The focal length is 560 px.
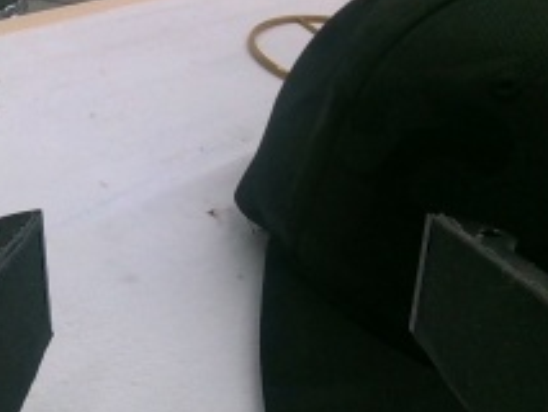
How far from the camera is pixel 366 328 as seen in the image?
229 mm

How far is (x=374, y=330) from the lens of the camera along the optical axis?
22.8 cm

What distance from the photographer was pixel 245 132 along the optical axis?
371 mm

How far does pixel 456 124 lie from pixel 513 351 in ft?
0.425

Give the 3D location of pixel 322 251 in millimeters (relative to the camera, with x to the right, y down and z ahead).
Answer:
(19, 18, 230)

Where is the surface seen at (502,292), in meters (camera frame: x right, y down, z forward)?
(0.034, 0.013, 0.089)

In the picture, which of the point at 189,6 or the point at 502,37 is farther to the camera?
the point at 189,6

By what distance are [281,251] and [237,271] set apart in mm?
22

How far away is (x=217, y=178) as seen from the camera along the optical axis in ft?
1.037

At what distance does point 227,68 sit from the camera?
1.483 ft

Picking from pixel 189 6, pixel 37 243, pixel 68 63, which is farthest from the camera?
pixel 189 6

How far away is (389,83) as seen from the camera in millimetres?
209

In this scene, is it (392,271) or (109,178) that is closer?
(392,271)

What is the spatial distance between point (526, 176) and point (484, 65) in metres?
0.039

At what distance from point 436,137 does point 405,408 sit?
96 millimetres

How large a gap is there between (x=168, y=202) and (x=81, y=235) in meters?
0.053

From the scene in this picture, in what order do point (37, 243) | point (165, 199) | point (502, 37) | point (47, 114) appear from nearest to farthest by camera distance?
point (37, 243), point (502, 37), point (165, 199), point (47, 114)

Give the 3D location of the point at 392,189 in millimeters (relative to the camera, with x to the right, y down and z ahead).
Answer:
(42, -6, 213)

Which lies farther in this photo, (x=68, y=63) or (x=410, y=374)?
(x=68, y=63)

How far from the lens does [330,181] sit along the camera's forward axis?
0.735 feet

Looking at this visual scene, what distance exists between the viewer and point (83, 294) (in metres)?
0.219

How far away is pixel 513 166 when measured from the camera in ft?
0.660

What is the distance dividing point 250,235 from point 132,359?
0.098 metres
